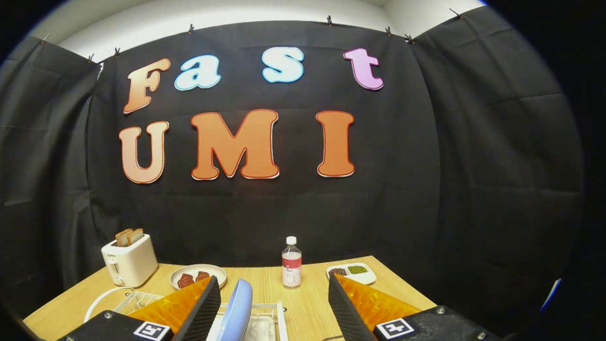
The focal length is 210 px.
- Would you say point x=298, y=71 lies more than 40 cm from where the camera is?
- yes
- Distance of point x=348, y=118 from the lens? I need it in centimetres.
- Approximately 81.1 cm.
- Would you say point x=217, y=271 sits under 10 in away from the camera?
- no
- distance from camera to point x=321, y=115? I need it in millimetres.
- 799 mm, roughly.
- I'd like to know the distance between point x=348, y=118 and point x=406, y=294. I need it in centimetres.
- The distance is about 72.0 cm.
